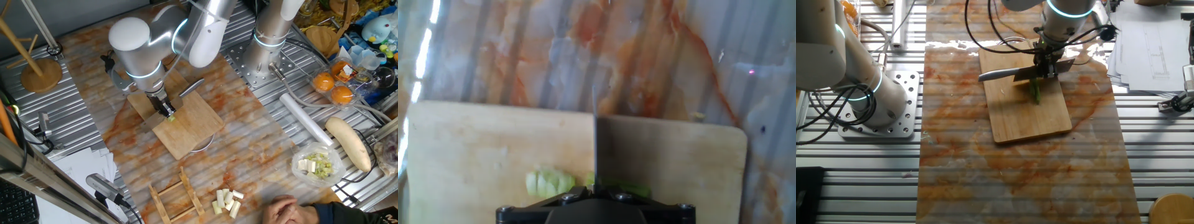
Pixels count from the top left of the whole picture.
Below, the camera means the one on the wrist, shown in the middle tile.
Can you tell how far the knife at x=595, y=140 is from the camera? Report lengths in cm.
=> roughly 26.9 cm
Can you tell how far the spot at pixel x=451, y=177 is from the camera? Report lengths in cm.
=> roughly 28.0 cm
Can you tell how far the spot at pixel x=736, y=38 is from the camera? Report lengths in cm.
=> roughly 28.1 cm
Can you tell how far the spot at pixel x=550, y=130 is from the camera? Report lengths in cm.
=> roughly 27.4 cm
